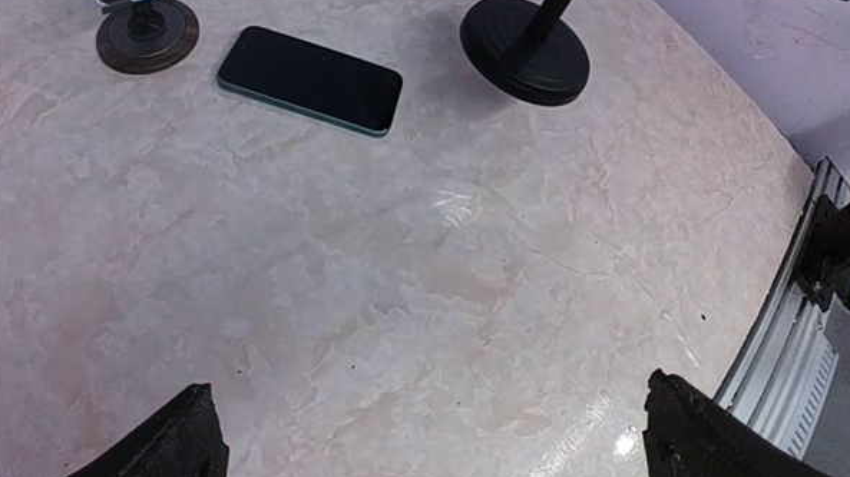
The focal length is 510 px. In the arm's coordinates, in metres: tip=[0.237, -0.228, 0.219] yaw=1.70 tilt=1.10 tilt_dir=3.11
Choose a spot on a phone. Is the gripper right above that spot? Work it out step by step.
Phone: pixel (290, 73)
Going straight down, the gripper lands at: (326, 455)
Error right in the picture ≈ -0.054 m
Error up in the picture ≈ 0.279 m
Picture right, in the arm's axes = (cos(yaw), sin(yaw)) = (cos(1.70), sin(1.70)) = (-0.129, 0.992)
Picture up, in the arm's axes = (-sin(yaw), cos(yaw)) = (-0.992, -0.129)
Move = error right × picture right + error up × picture up = -0.054 × (-0.129, 0.992) + 0.279 × (-0.992, -0.129) = (-0.270, -0.090) m
Target = tip + move = (0.237, -0.228) + (-0.270, -0.090) = (-0.033, -0.318) m
Distance to move = √((-0.270)² + (-0.090)²) = 0.285 m
Lined up (within 0.02 m)? 0.285 ≥ 0.02, so no
